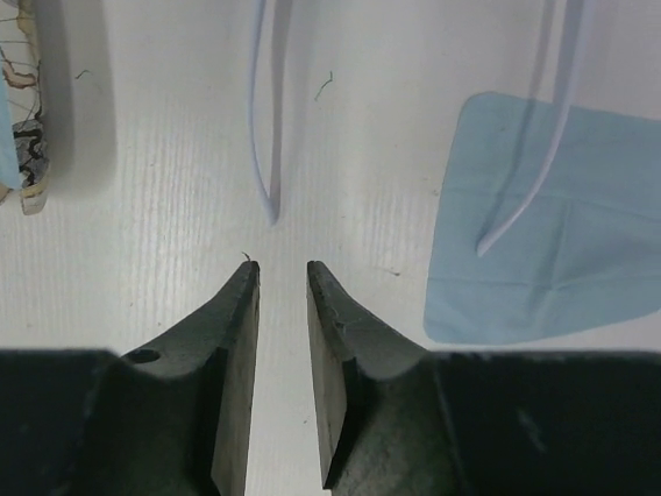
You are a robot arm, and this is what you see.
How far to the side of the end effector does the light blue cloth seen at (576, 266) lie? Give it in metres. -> right 0.161
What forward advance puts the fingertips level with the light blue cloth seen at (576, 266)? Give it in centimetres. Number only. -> 5.4
